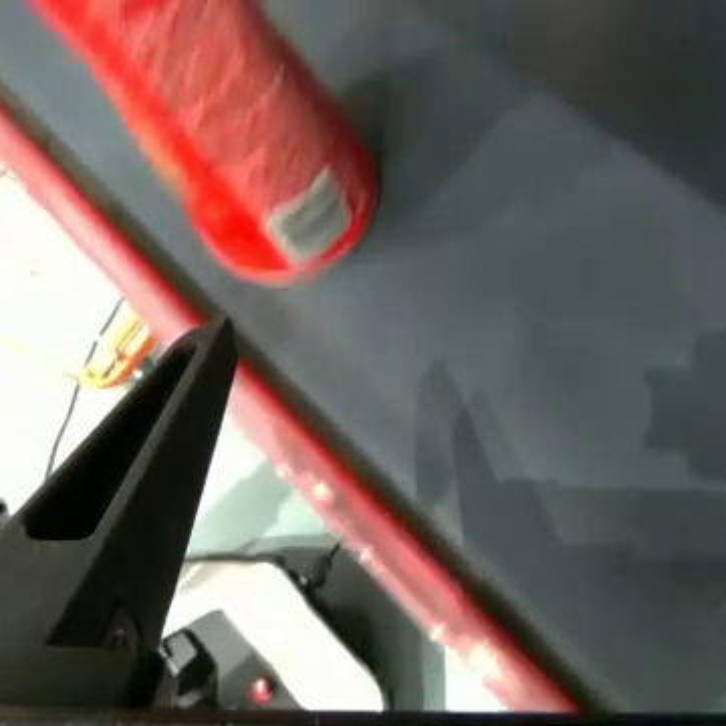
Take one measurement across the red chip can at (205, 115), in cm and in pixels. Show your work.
True size ~ 4.9 cm
Endpoints: (150, 156), (294, 52)
Size in the image = sqrt((294 - 150)**2 + (156 - 52)**2) = 178 px
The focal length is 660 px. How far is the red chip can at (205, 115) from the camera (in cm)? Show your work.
Distance = focal length * true size / size in the image = 660 * 4.9 / 178 = 18.2 cm
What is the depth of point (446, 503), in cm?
21.5
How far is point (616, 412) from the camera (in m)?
0.218
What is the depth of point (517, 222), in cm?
24.4
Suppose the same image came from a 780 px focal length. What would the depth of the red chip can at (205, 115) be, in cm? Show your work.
Distance = focal length * true size / size in the image = 780 * 4.9 / 178 = 21.5 cm
